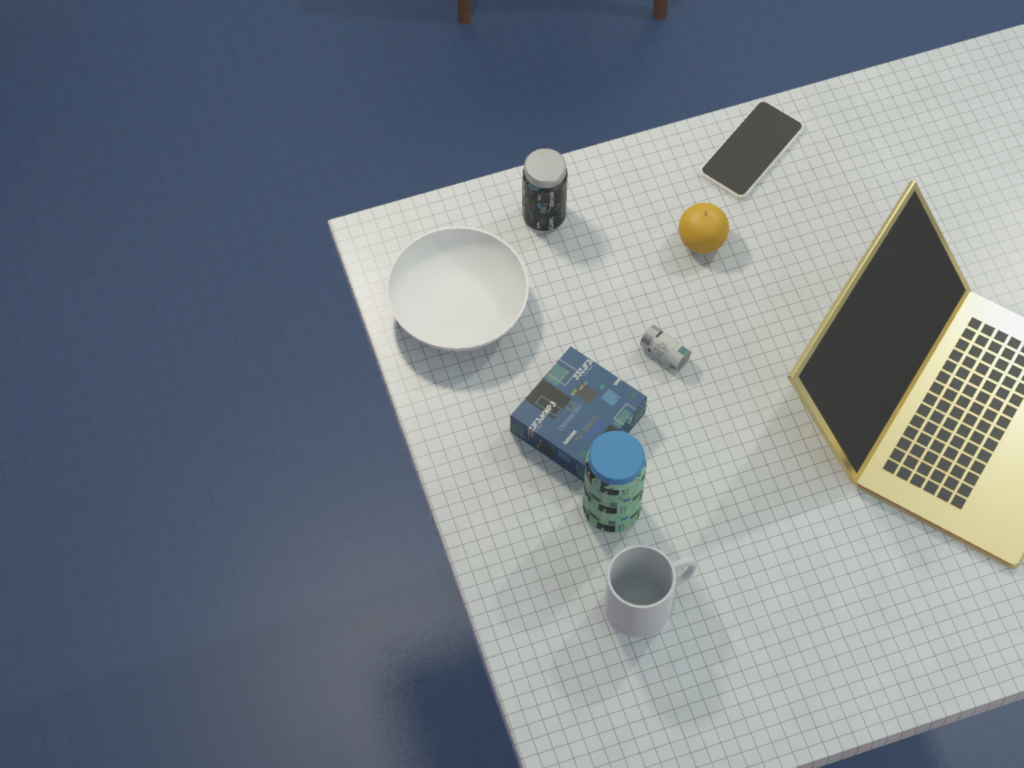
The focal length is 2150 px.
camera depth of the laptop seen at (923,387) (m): 2.8
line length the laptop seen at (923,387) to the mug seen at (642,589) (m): 0.5
